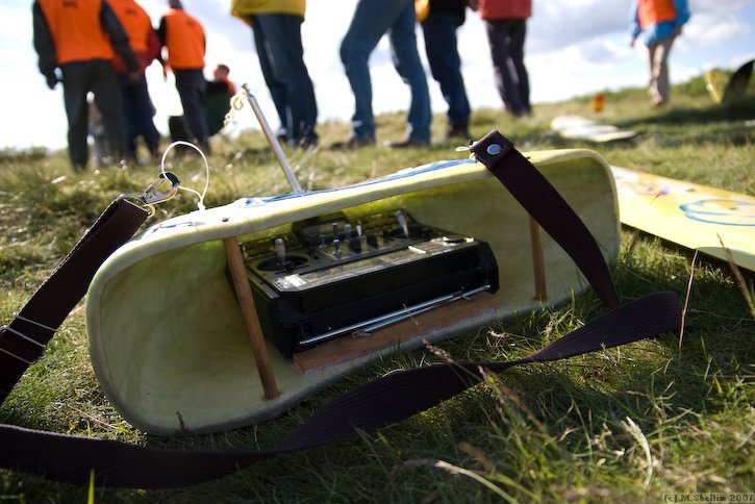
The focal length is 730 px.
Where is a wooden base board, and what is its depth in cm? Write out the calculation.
Location: (394, 332)
Edge pixels: (296, 363), (498, 299)
Size in the image = √((498 - 296)² + (363 - 299)²) = 212 px
Physical size ≈ 19.2 cm
Distance = focal length · physical size / size in the image = 730 · 19.2 / 212 = 66.1 cm
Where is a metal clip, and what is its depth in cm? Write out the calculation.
Location: (153, 193)
Edge pixels: (119, 199), (179, 181)
Size in the image = √((179 - 119)² + (199 - 181)²) = 63 px
Physical size ≈ 5.2 cm
Distance = focal length · physical size / size in the image = 730 · 5.2 / 63 = 60.3 cm
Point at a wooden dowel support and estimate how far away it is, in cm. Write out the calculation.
Location: (250, 316)
Edge pixels: (229, 238), (273, 397)
Size in the image = √((273 - 229)² + (397 - 238)²) = 165 px
Physical size ≈ 12.9 cm
Distance = focal length · physical size / size in the image = 730 · 12.9 / 165 = 57.1 cm
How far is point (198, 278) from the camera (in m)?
0.720
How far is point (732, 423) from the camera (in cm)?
48.6
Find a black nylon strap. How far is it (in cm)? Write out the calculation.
Location: (547, 210)
Edge pixels: (484, 137), (618, 304)
Size in the image = √((618 - 484)² + (304 - 137)²) = 214 px
Physical size ≈ 18.0 cm
Distance = focal length · physical size / size in the image = 730 · 18.0 / 214 = 61.4 cm
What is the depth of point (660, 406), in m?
0.520
